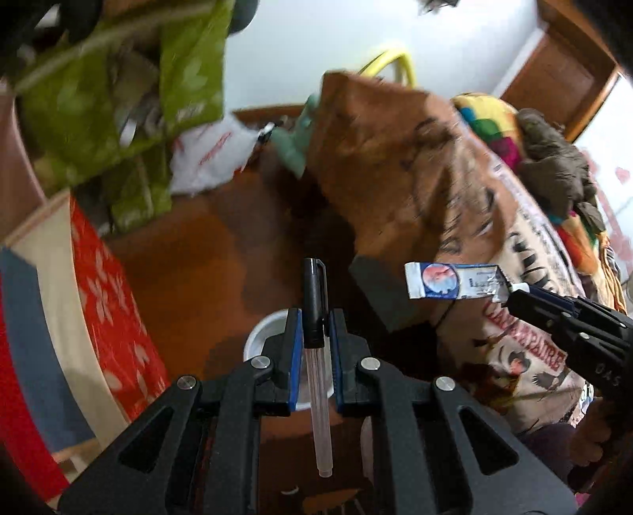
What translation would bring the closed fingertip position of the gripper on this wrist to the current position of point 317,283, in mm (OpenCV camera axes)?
(0, -20, 1)

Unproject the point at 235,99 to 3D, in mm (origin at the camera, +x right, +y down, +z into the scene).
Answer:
(-345, -661, 830)

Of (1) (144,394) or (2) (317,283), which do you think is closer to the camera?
(2) (317,283)

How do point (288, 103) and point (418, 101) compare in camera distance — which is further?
point (288, 103)

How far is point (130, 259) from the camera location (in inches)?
21.38

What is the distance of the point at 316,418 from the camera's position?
10.1cm

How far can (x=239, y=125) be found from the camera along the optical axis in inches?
26.03

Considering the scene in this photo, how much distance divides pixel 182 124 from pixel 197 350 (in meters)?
0.505

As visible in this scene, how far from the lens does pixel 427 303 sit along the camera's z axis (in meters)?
0.399

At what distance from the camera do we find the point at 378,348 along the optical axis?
64.9 centimetres

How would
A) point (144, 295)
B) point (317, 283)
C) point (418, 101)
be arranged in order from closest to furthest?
point (317, 283)
point (418, 101)
point (144, 295)

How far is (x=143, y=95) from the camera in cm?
27.9

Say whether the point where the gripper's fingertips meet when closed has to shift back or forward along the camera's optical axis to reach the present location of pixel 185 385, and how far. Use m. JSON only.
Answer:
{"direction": "back", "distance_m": 0.068}

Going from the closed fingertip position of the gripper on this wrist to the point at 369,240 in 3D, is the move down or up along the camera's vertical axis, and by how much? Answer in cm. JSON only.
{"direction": "up", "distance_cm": 5.9}

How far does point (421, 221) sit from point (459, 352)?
0.242m

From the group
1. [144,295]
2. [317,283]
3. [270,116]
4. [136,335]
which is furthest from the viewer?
[270,116]

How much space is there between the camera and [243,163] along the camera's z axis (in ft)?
2.520

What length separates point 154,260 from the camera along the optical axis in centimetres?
57.0

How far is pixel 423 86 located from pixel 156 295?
1919 mm

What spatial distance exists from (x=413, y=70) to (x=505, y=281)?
1.516 meters

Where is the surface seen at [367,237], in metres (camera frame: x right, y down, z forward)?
(0.079, -0.029, 0.378)

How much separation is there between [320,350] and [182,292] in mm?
571

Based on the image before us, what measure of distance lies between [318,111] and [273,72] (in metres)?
0.598

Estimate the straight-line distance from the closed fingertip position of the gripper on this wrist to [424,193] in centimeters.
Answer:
28.0

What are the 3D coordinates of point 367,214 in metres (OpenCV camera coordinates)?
(0.087, -0.072, 0.411)

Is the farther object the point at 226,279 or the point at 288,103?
the point at 288,103

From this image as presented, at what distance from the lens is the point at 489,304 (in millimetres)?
305
